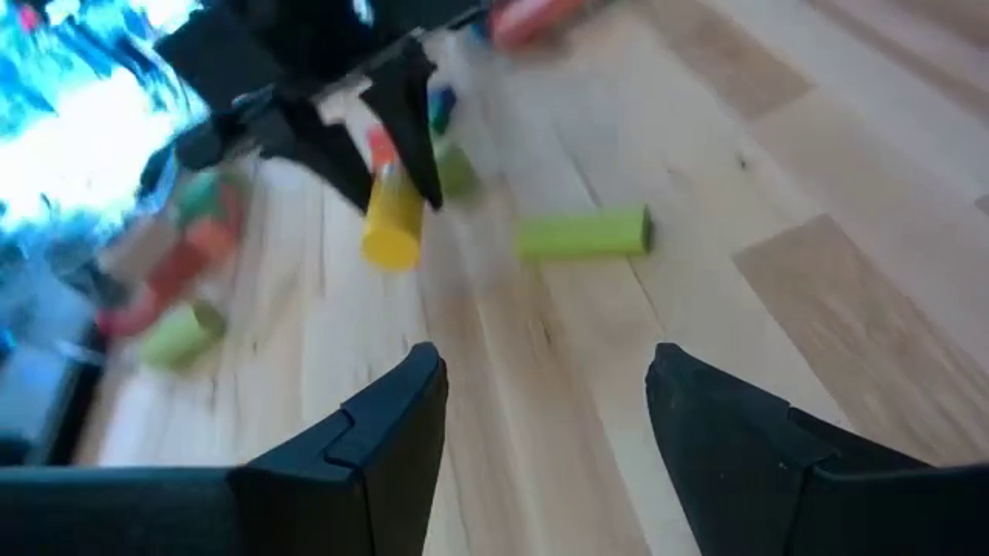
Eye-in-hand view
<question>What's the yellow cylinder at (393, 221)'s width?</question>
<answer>1.1 in</answer>
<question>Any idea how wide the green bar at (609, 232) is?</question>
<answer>0.9 in</answer>
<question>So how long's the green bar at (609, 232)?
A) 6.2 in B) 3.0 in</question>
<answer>B</answer>
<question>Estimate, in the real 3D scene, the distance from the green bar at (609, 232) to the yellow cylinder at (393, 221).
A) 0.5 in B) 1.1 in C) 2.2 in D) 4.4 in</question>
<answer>D</answer>
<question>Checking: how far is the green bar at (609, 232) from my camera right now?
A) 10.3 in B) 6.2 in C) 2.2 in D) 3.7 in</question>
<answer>A</answer>
